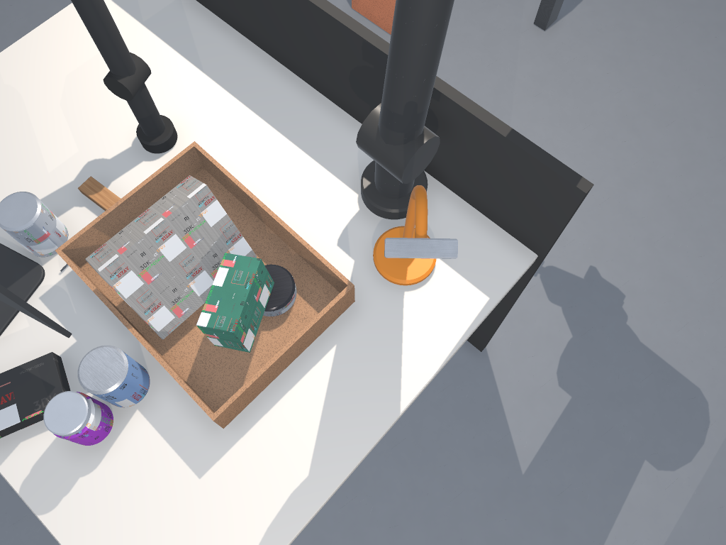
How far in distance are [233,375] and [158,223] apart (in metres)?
0.274

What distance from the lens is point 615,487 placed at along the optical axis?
152.8 cm

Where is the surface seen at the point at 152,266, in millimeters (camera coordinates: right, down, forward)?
(-322, -9, 945)

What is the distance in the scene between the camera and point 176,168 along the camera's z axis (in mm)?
1105

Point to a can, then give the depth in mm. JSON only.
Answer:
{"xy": [113, 376], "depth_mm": 902}

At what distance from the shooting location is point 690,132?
1.940m

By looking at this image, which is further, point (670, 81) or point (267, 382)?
point (670, 81)

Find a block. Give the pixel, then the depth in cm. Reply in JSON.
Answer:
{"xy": [98, 194], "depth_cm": 112.3}

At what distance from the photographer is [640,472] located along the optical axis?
1542mm

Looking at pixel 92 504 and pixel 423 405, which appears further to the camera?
pixel 423 405

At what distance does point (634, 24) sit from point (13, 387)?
7.007 ft

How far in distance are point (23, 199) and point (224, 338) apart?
0.420 meters

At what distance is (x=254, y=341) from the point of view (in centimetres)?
103.4

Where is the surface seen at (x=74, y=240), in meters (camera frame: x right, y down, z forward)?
(-0.481, -0.054, 1.026)

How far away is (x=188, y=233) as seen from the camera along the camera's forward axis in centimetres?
96.3

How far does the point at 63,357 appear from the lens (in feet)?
3.365

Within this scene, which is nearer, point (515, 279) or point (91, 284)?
point (91, 284)

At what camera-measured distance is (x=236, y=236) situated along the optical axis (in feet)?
3.346

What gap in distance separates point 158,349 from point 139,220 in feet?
0.727
